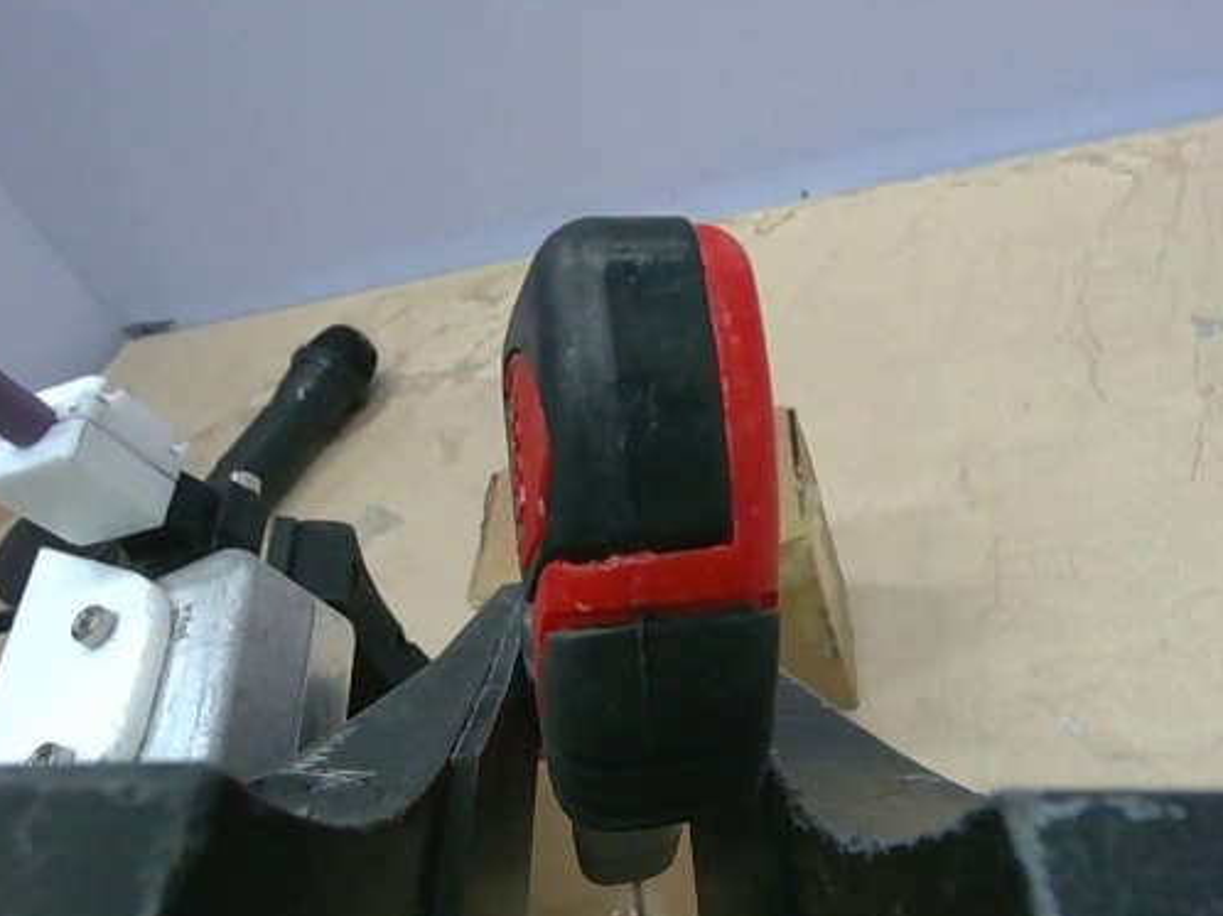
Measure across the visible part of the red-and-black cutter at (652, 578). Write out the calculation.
Real span ≈ 4.7 cm
Opposite edges: (623, 218), (673, 820)
Span in the image = √((673 − 623)² + (820 − 218)²) = 604 px
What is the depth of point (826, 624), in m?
0.318
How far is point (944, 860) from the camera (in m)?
0.039
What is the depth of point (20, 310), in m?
0.772
